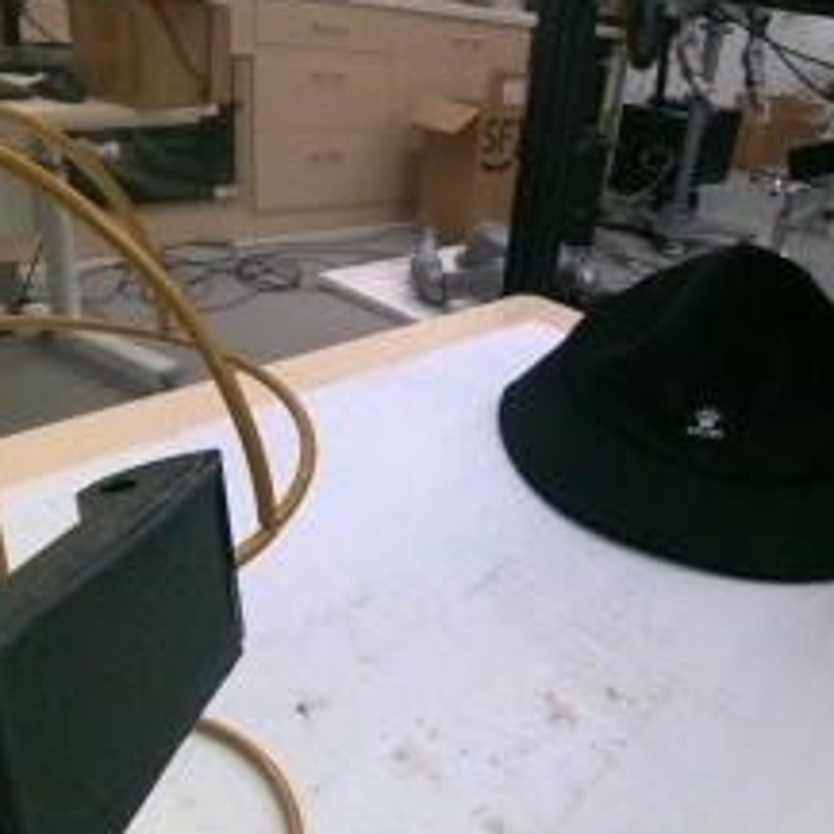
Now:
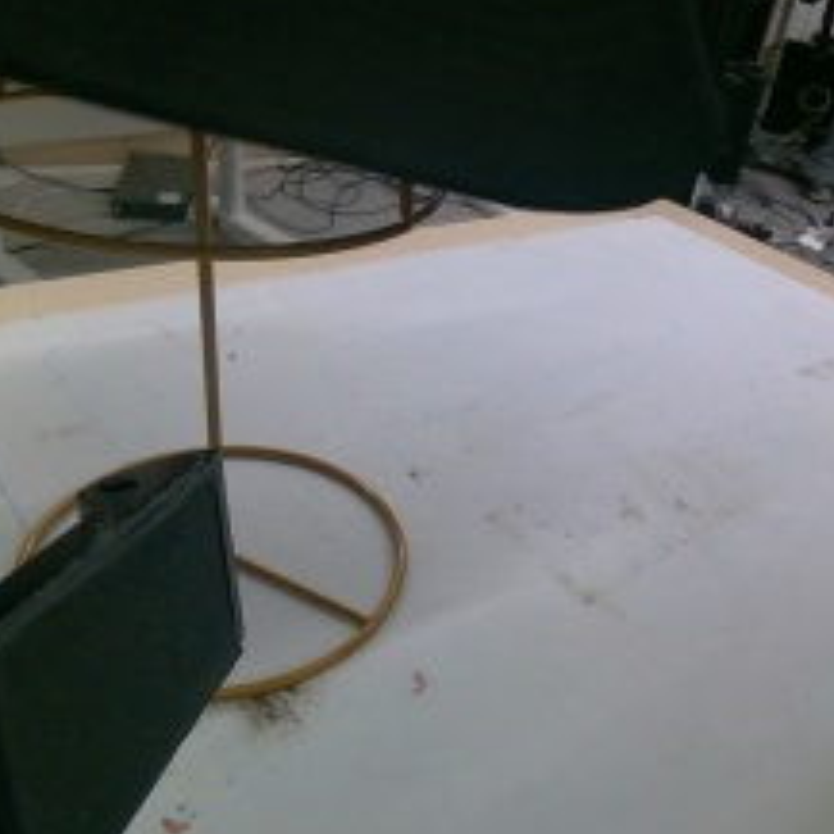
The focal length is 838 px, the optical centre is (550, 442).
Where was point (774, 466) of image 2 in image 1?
[702, 620]
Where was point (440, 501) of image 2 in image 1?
[338, 742]
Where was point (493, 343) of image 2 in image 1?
[377, 507]
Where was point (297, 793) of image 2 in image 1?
out of view
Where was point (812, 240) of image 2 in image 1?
hidden
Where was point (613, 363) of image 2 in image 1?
[512, 512]
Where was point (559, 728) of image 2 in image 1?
out of view
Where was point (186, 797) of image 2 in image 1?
out of view
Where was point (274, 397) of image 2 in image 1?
hidden
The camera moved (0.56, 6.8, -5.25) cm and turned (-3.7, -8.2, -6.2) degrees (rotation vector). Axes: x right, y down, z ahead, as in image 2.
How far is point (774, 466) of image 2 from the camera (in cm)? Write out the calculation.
Match in image 1: (702, 620)
Lens distortion: small
Corrected for the turn = (702, 620) rotated by (3.7, 8.2, 6.2) degrees = (809, 592)
Parallax in y = 592 − 466 = 126 px
Pixels from centre = 592 − 442 = 150 px
Depth = (focal length × move down − pixels from centre × move ahead) ÷ parallax = (838 × 6.8 − 150 × (-5.25)) ÷ 126 = (5698.4 − (-787.5)) ÷ 126 = 6485.9 ÷ 126 = 51.5 cm
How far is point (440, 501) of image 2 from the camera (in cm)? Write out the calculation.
Match in image 1: (338, 742)
Lens distortion: small
Corrected for the turn = (338, 742) rotated by (3.7, 8.2, 6.2) degrees = (438, 658)
Parallax in y = 658 − 501 = 157 px
Pixels from centre = 658 − 442 = 216 px
Depth = (focal length × move down − pixels from centre × move ahead) ÷ parallax = (838 × 6.8 − 216 × (-5.25)) ÷ 157 = (5698.4 − (-1134)) ÷ 157 = 6832.4 ÷ 157 = 43.5 cm
